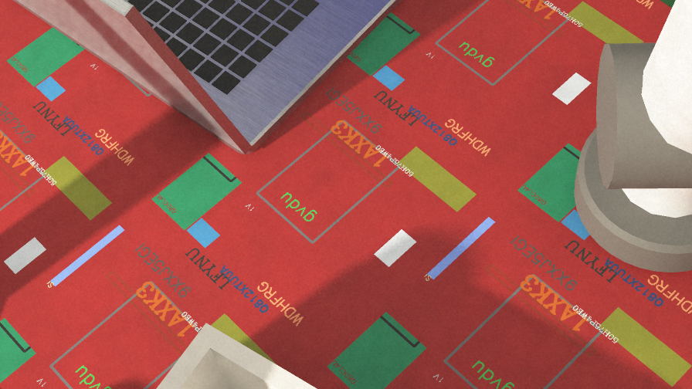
Need depth of the spot at <669, 17> from the camera. Measure in cm. No need to be exact.
Answer: Roughly 60 cm.
distance from camera to the spot at <317, 213>? Measure in cm. No need to be exact.
Answer: Its depth is about 82 cm.
How far does the spot at <597, 229> lie from the point of view of this shot? Measure in cm. No need to be exact.
Answer: Maybe 77 cm.
